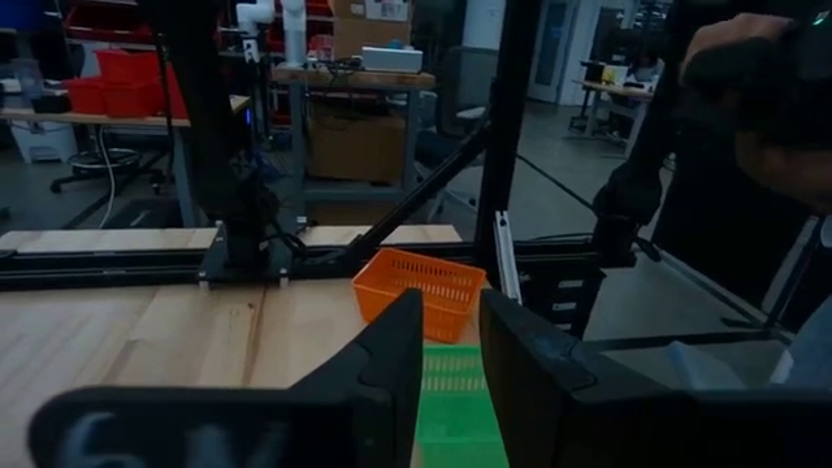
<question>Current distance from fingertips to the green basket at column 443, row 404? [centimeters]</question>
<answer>Roughly 37.3 centimeters.</answer>
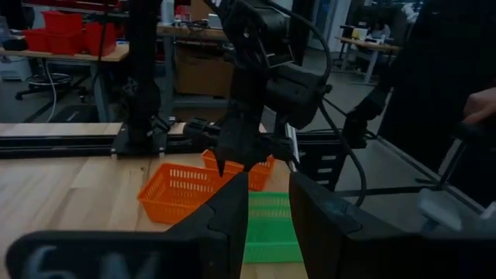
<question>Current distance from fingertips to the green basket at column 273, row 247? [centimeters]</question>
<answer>Roughly 29.9 centimeters.</answer>
